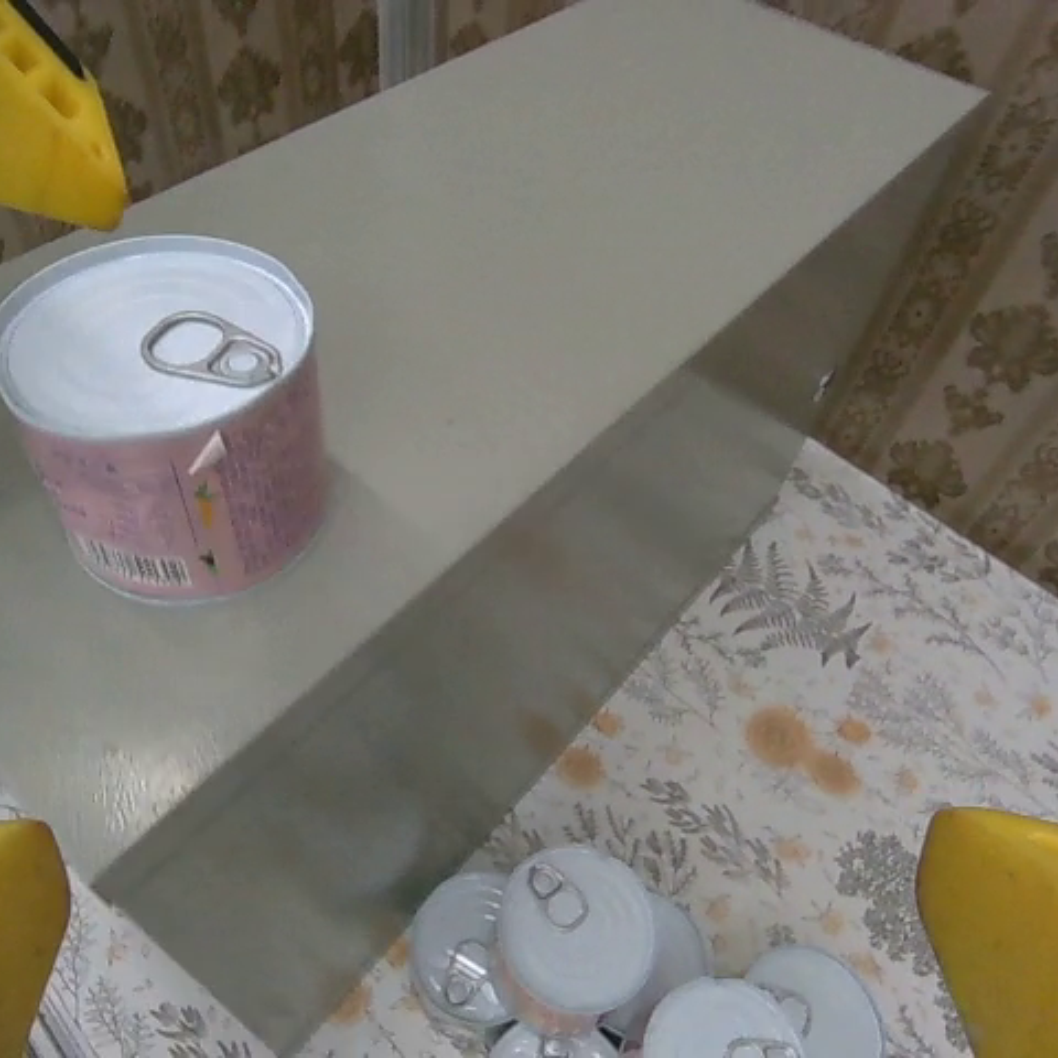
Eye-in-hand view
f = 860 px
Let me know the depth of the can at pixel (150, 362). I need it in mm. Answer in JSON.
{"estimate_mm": 194}
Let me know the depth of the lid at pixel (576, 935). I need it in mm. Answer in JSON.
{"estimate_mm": 394}
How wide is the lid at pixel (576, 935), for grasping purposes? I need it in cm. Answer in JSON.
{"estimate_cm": 7.2}
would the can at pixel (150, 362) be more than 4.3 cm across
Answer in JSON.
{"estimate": true}
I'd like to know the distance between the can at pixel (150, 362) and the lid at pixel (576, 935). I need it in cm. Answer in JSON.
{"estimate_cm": 32.3}
